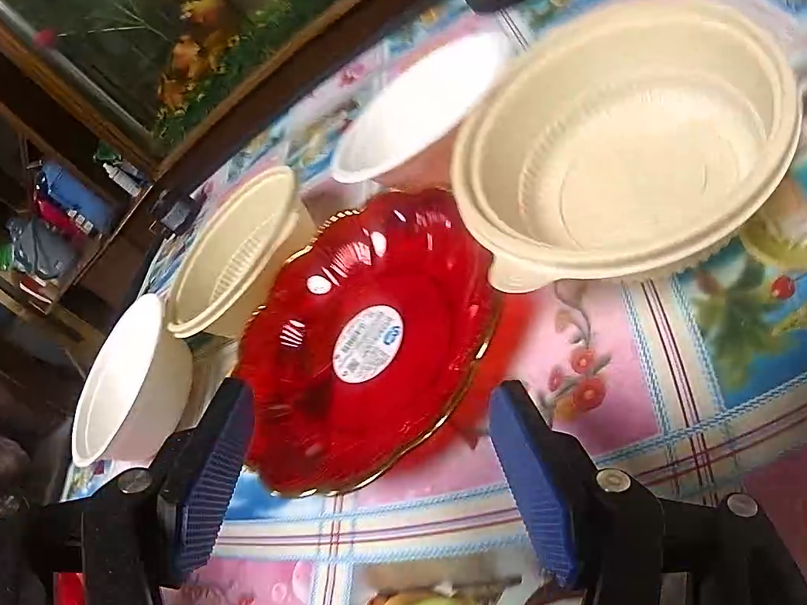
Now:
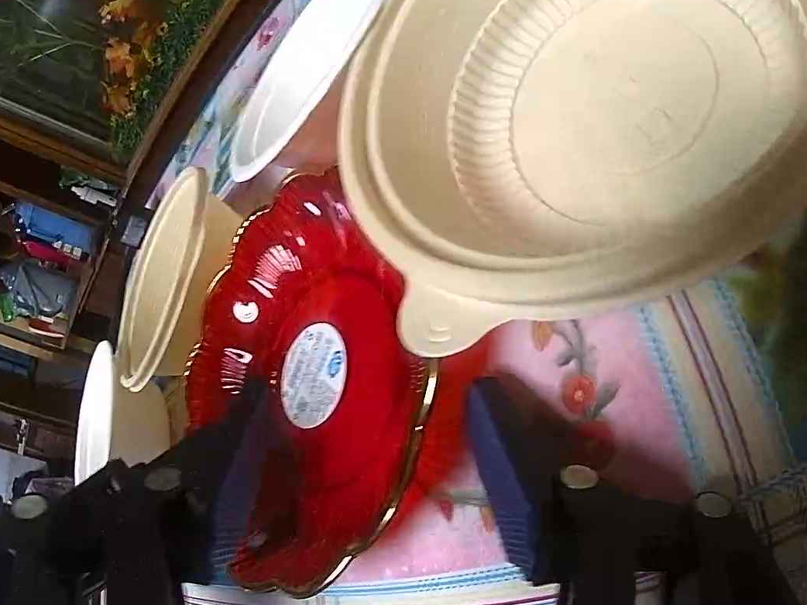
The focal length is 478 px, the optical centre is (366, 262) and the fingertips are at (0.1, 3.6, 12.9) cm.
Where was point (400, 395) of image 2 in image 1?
[447, 358]
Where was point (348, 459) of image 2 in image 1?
[392, 404]
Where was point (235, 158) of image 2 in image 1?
[338, 164]
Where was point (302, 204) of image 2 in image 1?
[391, 212]
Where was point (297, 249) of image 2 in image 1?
[373, 248]
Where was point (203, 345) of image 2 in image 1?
[267, 307]
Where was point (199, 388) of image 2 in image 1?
[255, 341]
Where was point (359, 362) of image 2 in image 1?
[414, 336]
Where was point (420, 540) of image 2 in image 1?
[445, 464]
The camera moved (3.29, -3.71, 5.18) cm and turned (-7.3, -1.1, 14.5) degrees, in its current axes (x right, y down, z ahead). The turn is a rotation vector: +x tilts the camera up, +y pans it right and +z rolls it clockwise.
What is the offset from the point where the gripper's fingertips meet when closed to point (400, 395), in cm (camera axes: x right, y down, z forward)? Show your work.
Match in image 1: (447, 358)
Lens distortion: small
Without the rotation = (447, 358) rotated by (7.3, 1.1, -14.5) degrees = (469, 273)
Parallax in y = 273 - 395 = -122 px
Pixels from centre = 273 - 262 = 11 px
Depth = (focal length * move down - pixels from centre * move ahead) / parallax = (478 * (-3.71) - 11 * 5.18) / (-122) = (-1773.38 - 56.98) / (-122) = -1830.36 / (-122) = 15.0 cm
Right of the camera = (x - centre x) * depth / focal length = (400 - 366) * 15.0 / 478 = 1.1 cm
Down from the camera = (y - centre y) * depth / focal length = (395 - 262) * 15.0 / 478 = 4.2 cm
From the fingertips = (right, down, depth) - fingertips = (1.1, 4.2, 15.0) - (0.1, 3.6, 12.9) = (1.0, 0.6, 2.1) cm
Would the fingertips close on that exact spot? no
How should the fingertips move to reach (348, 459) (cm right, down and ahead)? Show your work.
Match in image 1: (392, 404)
Lens distortion: small
Without the rotation = (392, 404) rotated by (7.3, 1.1, -14.5) degrees = (427, 329)
Parallax in y = 329 - 459 = -130 px
Pixels from centre = 329 - 262 = 67 px
Depth = (focal length * move down - pixels from centre * move ahead) / parallax = (478 * (-3.71) - 67 * 5.18) / (-130) = (-1773.38 - 347.06) / (-130) = -2120.44 / (-130) = 16.3 cm
Right of the camera ≈ -0.7 cm
Down from the camera ≈ 7.1 cm
From the fingertips = (right, down, depth) - fingertips = (-0.7, 7.1, 16.3) - (0.1, 3.6, 12.9) = (-0.8, 3.5, 3.4) cm
Would the fingertips close on that exact spot? no
